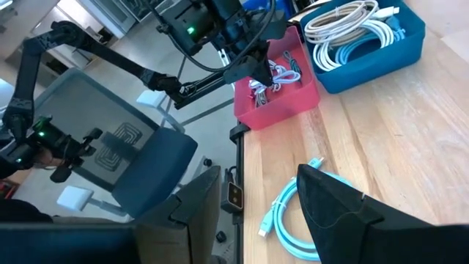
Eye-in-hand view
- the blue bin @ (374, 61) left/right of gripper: right
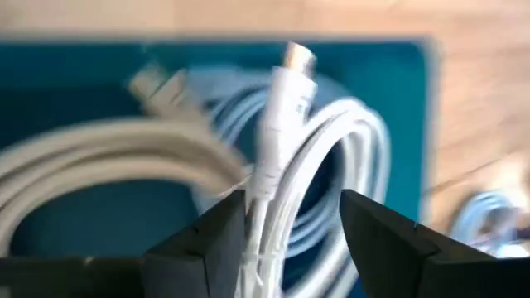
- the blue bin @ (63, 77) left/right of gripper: left
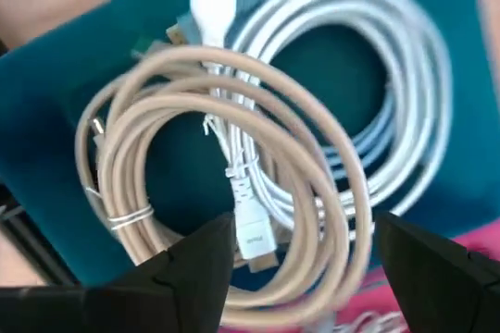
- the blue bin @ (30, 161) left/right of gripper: left
